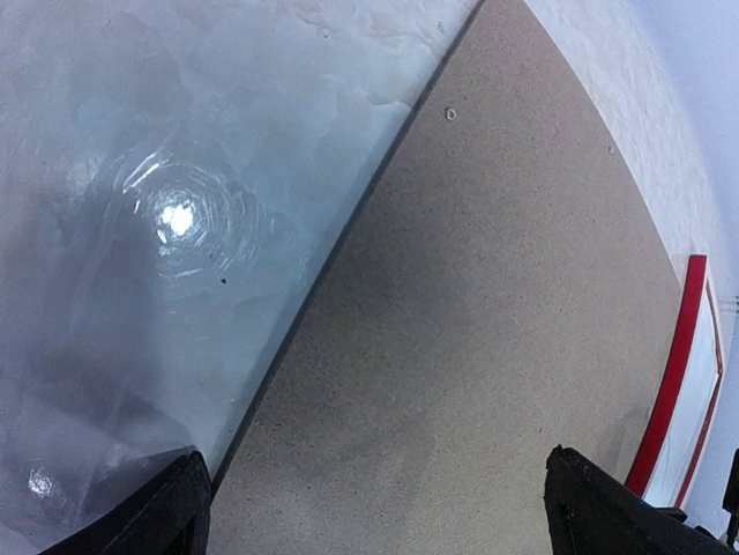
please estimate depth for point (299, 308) 10.7 cm
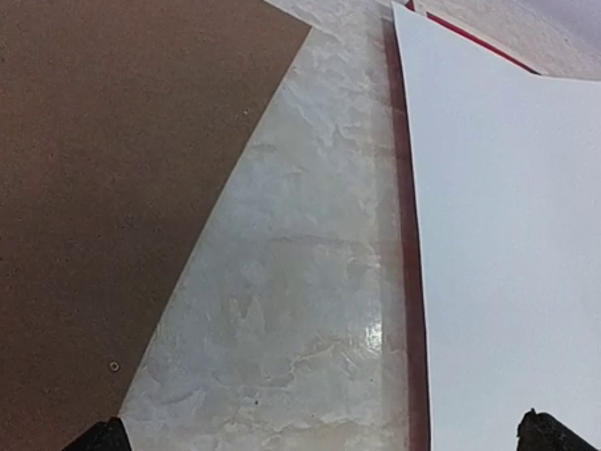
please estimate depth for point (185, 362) 22.6 cm
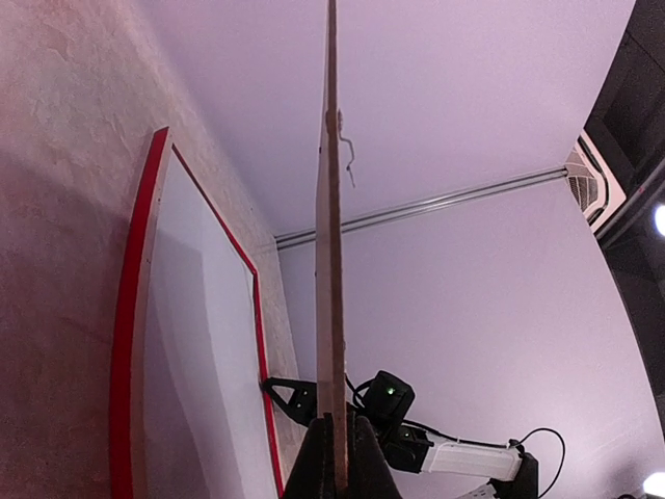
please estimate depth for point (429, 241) 101.8 cm
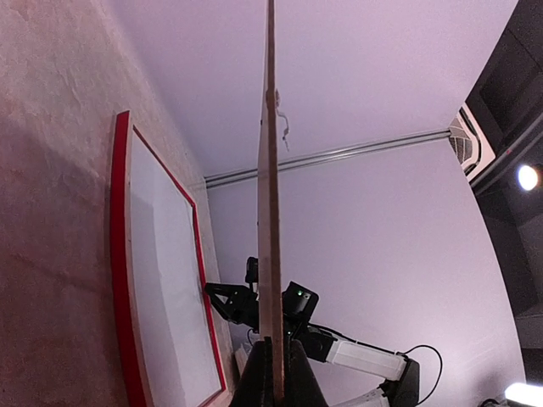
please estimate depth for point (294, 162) 102.1 cm
